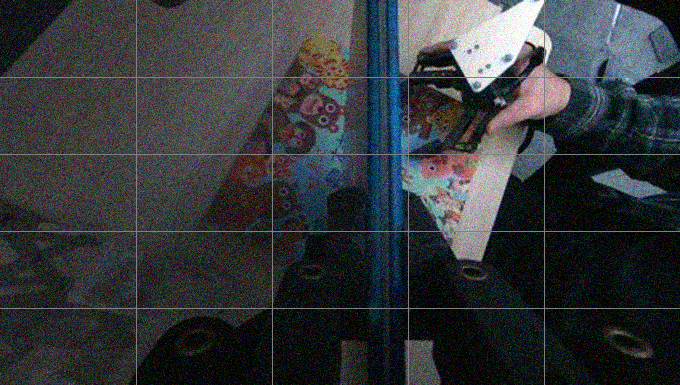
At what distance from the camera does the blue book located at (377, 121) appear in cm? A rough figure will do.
about 9 centimeters
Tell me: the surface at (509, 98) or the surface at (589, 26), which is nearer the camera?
the surface at (509, 98)
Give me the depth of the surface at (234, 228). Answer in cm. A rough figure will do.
about 36 centimeters
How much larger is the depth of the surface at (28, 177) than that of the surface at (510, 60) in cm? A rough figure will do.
about 7 centimeters
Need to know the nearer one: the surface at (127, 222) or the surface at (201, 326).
the surface at (201, 326)
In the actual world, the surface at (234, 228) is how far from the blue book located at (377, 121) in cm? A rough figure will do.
about 31 centimeters
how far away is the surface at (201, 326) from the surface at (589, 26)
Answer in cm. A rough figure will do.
about 188 centimeters
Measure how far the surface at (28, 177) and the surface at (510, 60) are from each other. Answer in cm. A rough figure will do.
about 50 centimeters
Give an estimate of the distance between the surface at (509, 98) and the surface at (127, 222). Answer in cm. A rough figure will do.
about 43 centimeters
